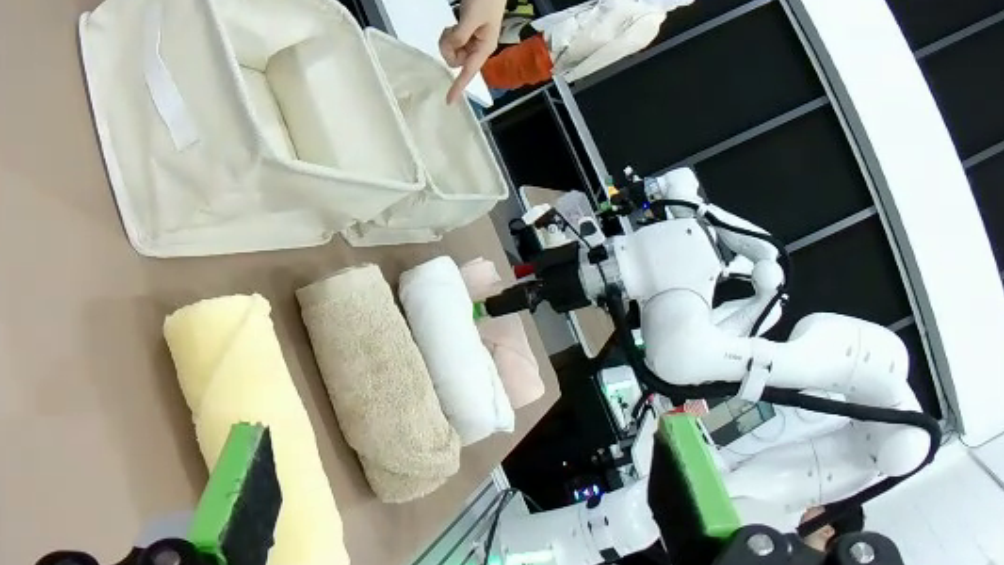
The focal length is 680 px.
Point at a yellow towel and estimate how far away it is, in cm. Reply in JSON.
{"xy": [234, 375], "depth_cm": 41.7}
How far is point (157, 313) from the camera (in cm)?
45.6
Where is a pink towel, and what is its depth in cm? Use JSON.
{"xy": [515, 356], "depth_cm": 105.6}
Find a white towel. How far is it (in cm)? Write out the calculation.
Position in the image: (434, 296)
Edge pixels: (422, 265), (486, 436)
Size in pixels = sqrt((486 - 422)**2 + (436 - 265)**2) = 183 px
Actual size ~ 20.9 cm
Distance = focal length * actual size / size in pixels = 680 * 20.9 / 183 = 77.7 cm
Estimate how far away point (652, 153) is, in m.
4.259
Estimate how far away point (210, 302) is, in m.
0.425
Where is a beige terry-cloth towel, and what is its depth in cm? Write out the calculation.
Position in the image: (396, 428)
Edge pixels: (330, 277), (426, 494)
Size in pixels = sqrt((426 - 330)**2 + (494 - 277)**2) = 237 px
Actual size ~ 20.4 cm
Distance = focal length * actual size / size in pixels = 680 * 20.4 / 237 = 58.5 cm
